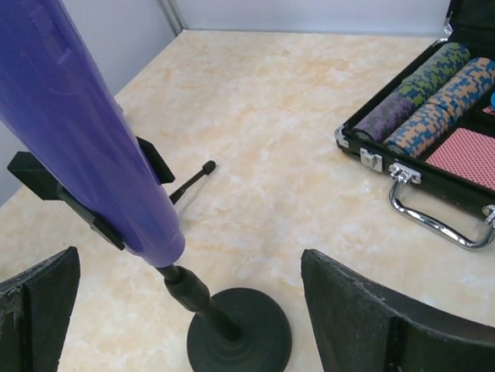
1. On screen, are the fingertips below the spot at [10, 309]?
Nope.
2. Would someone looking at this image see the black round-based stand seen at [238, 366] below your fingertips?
Yep.
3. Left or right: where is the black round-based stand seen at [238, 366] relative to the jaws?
Right, that's it.
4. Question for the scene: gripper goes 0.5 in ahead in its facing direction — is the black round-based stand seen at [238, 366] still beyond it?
Yep
